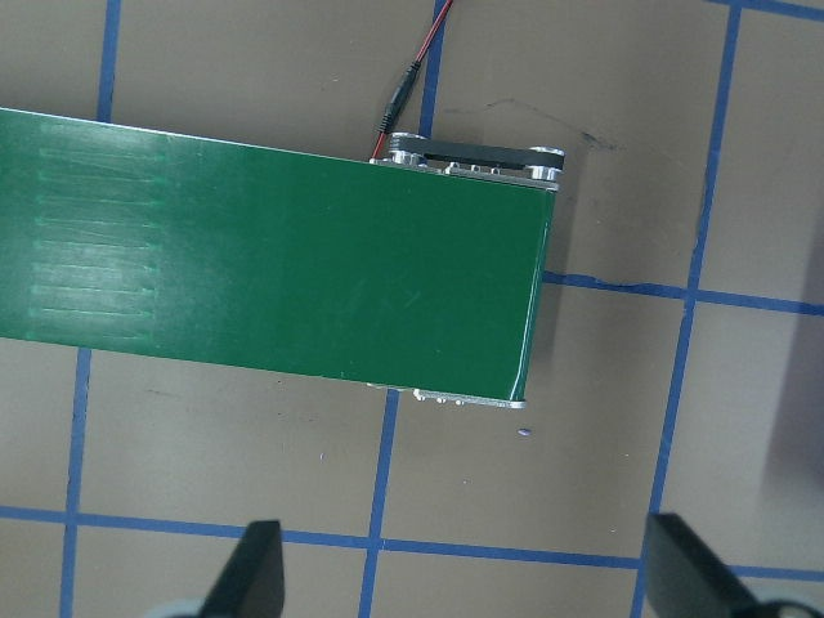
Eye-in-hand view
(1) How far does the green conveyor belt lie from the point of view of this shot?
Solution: about 39.6 centimeters
